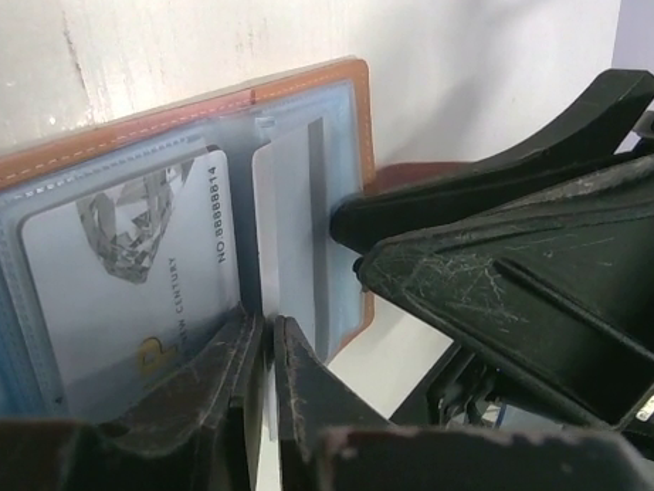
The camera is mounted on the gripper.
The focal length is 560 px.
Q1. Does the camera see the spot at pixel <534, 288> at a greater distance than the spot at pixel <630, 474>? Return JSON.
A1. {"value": true}

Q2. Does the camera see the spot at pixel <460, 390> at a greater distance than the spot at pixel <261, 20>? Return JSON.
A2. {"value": true}

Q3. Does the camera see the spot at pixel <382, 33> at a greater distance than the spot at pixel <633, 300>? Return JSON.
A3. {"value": true}

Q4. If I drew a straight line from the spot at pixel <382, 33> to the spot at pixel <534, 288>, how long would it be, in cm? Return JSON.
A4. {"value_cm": 10}

